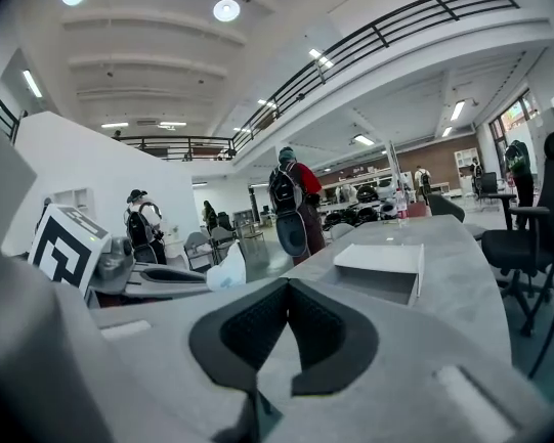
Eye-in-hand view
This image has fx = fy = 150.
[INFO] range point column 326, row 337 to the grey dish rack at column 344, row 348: No grey dish rack visible
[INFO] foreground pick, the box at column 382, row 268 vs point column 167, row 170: The box at column 382, row 268
